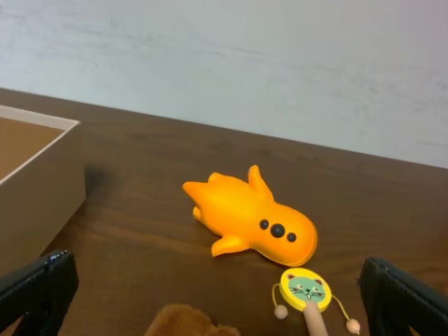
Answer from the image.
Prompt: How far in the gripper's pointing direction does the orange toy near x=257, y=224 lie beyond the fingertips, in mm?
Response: 180 mm

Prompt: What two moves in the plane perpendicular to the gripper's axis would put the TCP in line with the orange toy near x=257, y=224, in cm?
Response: right: 4.0 cm / down: 10.7 cm

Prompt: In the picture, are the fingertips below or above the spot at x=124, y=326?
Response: above

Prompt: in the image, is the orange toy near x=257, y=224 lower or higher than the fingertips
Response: higher

